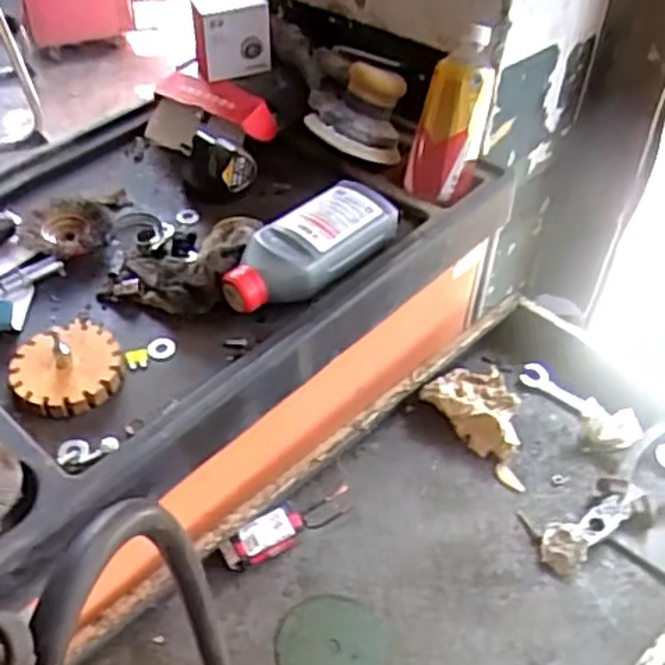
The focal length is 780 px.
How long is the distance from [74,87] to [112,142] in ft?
6.66

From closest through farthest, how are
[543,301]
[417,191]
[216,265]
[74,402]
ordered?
[74,402]
[216,265]
[417,191]
[543,301]

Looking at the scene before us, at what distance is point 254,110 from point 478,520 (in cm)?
44.8

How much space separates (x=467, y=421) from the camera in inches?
30.28

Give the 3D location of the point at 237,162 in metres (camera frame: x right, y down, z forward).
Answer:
(-0.087, -0.156, 0.710)

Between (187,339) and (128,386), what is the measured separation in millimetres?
64

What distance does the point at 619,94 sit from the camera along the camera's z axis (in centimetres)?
80.7

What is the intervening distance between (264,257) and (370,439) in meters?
0.24

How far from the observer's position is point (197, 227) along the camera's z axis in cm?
73.7

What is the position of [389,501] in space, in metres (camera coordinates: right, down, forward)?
(0.054, 0.162, 0.747)

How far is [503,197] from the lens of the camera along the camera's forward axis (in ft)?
2.42

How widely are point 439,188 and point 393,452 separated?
264 millimetres

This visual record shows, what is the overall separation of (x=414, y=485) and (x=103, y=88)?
2.23m

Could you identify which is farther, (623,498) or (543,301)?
(543,301)

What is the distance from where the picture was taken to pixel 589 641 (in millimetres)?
657

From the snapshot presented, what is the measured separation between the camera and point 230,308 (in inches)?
25.79

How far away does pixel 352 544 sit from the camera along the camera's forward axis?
71.3cm

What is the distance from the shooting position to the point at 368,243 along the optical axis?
0.68 m

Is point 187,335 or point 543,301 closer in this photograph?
point 187,335

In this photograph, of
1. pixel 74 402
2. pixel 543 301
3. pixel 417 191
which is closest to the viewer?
pixel 74 402

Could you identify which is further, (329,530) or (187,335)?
(329,530)

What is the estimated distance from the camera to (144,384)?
0.63 metres

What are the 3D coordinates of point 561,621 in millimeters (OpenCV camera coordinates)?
(194, 246, 671)
